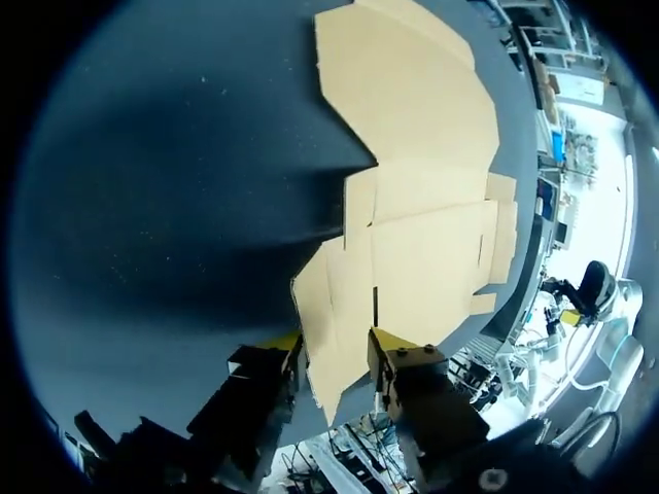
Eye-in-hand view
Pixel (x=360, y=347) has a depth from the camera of 17.5 cm.
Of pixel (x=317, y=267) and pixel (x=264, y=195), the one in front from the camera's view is pixel (x=264, y=195).
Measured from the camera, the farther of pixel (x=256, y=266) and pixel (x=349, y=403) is pixel (x=349, y=403).
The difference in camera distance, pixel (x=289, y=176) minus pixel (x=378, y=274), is -5.3 cm.
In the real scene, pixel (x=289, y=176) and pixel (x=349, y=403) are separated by 23.7 cm, point to point.
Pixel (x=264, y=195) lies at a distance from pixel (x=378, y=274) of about 10.0 cm.
